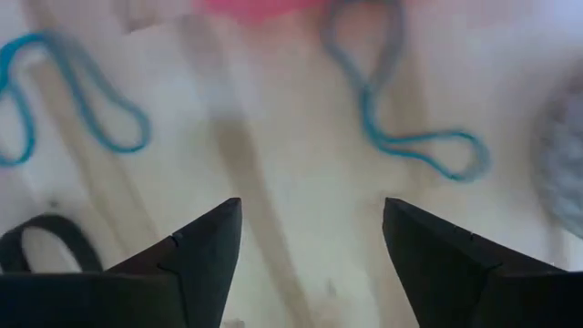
The estimated depth of pixel <86, 39> from the camera is 6 inches.
A string stretched from pixel <208, 303> to pixel <29, 196> would measure 6 inches.
Of pixel <487, 99> and pixel <208, 303>, the camera is farther from pixel <487, 99>.
Seen from the camera, pixel <551, 251> lies further off than pixel <191, 232> by about 5 inches.
The straight-line distance between pixel <551, 251> and pixel <191, 232> is 9 inches.
Pixel <559, 117> sits 7 inches from the camera.
Looking through the camera, pixel <29, 196> is about 7 inches away.
